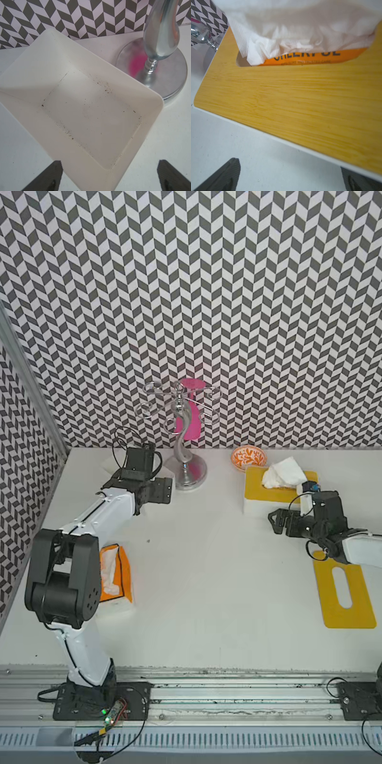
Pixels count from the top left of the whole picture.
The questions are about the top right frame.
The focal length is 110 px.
Lateral shift needed to align the end effector with the wood-lidded box at (305,102)? Report lengths in millimeters. Return JSON. Positive means right.

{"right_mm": 14}

wrist camera: gripper needs up or down to point at the wood-lidded box at (305,102)? Return JSON.

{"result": "up"}

What is the depth value of the wood-lidded box at (305,102)? Report lengths in millimeters. Return JSON.

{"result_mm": 69}

